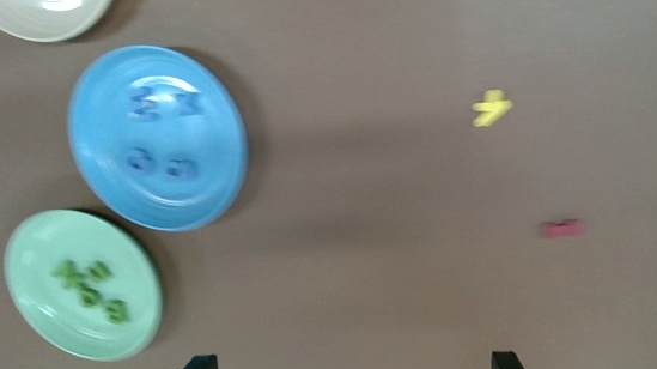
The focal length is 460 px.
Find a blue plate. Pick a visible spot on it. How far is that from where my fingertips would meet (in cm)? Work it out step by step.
Where the fingertips would meet: pixel (355, 361), depth ≈ 16.4 cm
Blue plate: pixel (158, 139), depth ≈ 50.9 cm
Forward = object depth − fingertip depth = 50.9 − 16.4 = 34.5 cm
Right of the fingertips ≈ -24.0 cm
Down from the fingertips ≈ -11.8 cm
Total distance = √(forward² + right² + down²) = √(34.5² + (-24.0)² + (-11.8)²) = 43.7 cm
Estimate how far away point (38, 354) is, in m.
0.63
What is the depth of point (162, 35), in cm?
48.1
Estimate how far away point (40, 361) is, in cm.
63.6
